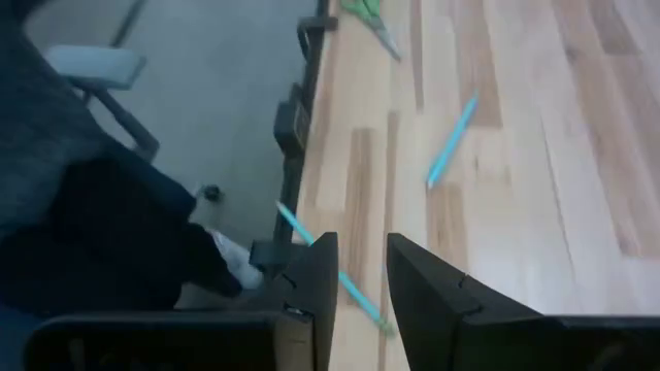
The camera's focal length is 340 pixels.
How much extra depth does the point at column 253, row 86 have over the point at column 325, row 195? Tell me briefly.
Looks like 127.4 centimetres.
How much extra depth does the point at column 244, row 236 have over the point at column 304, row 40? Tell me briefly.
Looks like 77.5 centimetres.
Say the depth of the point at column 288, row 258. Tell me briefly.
34.6 centimetres.
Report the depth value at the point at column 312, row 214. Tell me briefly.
Close to 37.3 centimetres.
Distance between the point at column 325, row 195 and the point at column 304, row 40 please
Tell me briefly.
27.2 centimetres
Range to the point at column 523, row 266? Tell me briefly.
Roughly 31.9 centimetres.
